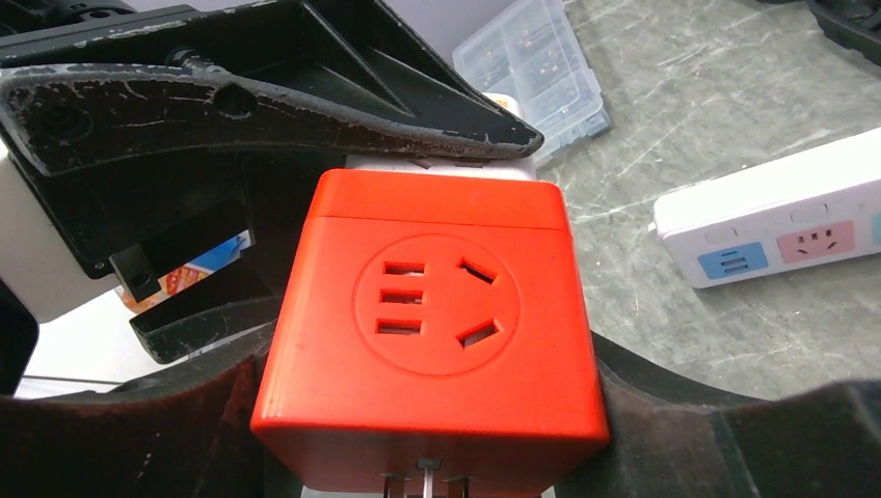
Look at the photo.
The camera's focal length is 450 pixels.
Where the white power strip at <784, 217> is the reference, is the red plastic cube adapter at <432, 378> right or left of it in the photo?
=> left
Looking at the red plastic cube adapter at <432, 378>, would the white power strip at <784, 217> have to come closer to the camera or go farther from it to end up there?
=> closer
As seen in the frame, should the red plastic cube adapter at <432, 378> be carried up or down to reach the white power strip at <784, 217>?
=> up
